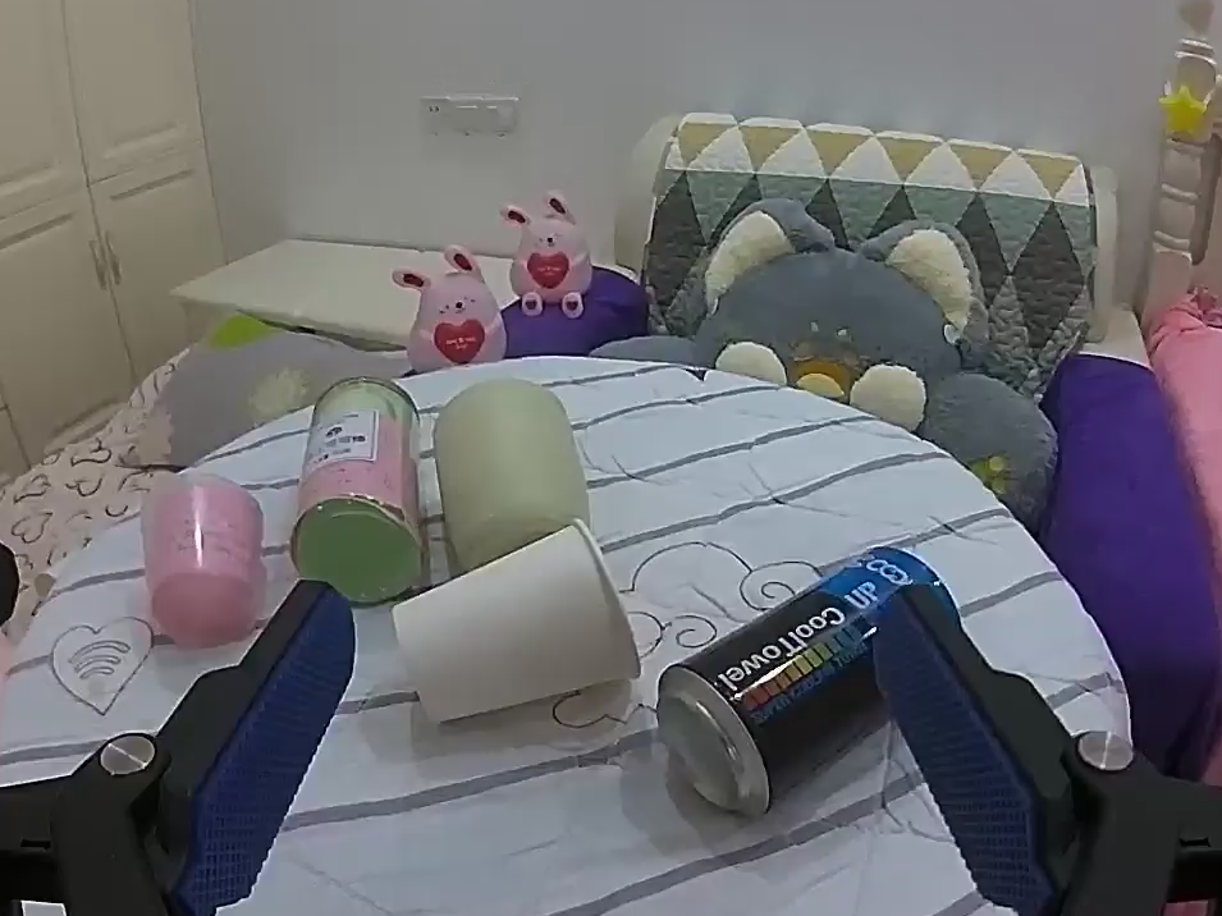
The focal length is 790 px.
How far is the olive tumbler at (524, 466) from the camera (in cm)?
40.9
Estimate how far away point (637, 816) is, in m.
0.266
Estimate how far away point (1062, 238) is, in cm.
94.6
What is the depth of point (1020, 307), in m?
0.970
